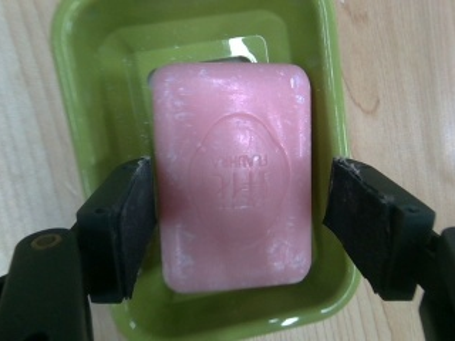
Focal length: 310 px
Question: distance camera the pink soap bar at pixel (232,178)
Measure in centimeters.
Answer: Approx. 8.8 centimeters.

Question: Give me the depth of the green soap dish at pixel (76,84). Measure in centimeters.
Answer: Approx. 9.5 centimeters.

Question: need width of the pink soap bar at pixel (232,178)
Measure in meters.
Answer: Approx. 0.044 meters.

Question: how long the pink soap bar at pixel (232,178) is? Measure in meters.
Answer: Approx. 0.072 meters.

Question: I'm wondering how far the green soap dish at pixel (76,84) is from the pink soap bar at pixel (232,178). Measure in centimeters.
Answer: Approx. 5.6 centimeters.

